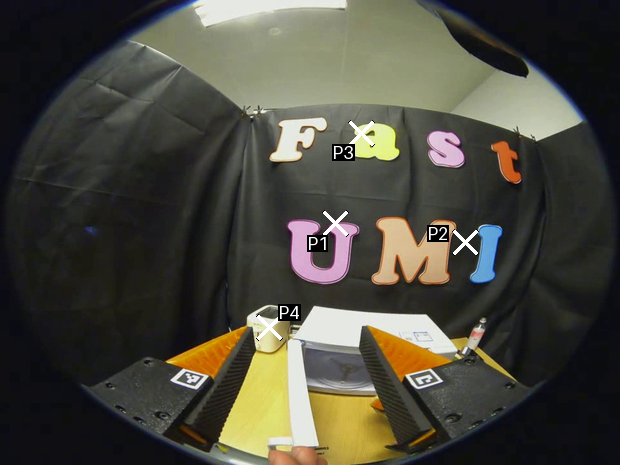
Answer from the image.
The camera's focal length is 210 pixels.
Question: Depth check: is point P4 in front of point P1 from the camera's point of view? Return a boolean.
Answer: True

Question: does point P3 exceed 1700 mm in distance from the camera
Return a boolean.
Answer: False

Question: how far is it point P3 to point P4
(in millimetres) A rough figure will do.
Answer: Around 1025 mm.

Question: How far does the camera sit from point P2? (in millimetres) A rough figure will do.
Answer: Around 686 mm.

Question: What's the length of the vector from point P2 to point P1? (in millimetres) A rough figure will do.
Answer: Around 573 mm.

